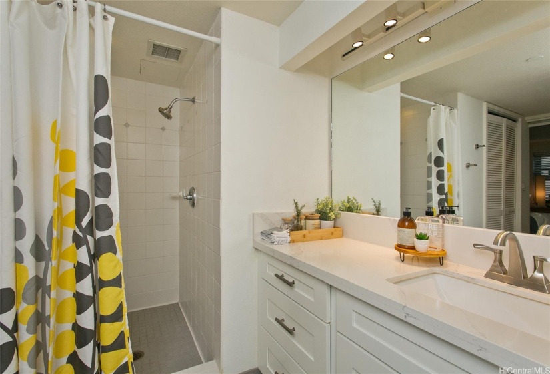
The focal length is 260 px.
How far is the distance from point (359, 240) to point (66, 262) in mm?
1513

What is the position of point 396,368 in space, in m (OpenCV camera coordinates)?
(0.35, 0.52, 0.74)

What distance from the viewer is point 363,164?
1.70m

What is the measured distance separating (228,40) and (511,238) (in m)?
1.60

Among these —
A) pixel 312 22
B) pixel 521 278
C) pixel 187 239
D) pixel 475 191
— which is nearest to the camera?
pixel 521 278

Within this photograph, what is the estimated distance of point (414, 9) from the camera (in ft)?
4.05

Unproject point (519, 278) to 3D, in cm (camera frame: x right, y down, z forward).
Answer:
(81, 30, 86)

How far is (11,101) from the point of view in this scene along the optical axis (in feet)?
3.51

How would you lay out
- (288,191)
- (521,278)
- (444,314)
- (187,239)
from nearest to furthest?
(444,314) → (521,278) → (288,191) → (187,239)

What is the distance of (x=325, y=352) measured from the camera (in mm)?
1005

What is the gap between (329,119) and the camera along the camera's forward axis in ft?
6.05

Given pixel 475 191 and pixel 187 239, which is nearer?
pixel 475 191

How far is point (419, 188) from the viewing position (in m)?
1.35

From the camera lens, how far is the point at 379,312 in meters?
0.81

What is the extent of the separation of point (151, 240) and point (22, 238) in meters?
1.53

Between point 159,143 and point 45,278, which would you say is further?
point 159,143

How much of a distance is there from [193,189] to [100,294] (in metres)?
1.01

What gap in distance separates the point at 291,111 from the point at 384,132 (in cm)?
59

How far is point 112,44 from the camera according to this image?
1.84 metres

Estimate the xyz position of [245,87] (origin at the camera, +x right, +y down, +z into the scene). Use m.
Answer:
(-0.17, -0.59, 1.54)

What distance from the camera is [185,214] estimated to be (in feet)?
7.88

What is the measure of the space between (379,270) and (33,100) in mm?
1660

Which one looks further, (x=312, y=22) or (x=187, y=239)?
(x=187, y=239)
